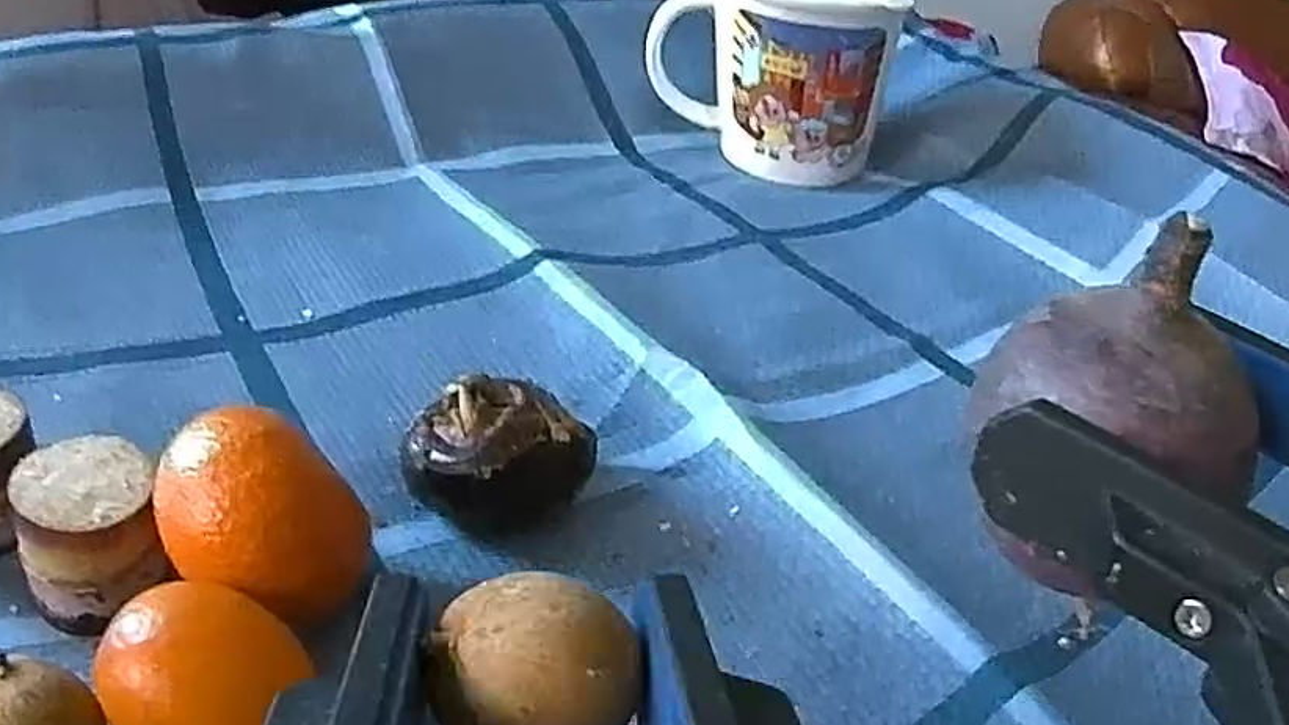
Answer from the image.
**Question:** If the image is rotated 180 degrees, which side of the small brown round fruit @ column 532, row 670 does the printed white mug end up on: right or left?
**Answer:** left

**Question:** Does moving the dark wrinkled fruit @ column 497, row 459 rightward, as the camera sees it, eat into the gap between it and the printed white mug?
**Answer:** yes

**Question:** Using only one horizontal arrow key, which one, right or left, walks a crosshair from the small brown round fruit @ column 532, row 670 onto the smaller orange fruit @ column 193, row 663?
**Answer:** left

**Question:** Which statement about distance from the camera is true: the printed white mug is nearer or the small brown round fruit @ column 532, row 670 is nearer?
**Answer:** the small brown round fruit is nearer

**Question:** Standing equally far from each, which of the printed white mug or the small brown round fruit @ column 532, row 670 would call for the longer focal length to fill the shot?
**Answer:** the small brown round fruit

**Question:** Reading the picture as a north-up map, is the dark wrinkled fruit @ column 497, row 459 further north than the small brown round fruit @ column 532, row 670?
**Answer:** yes

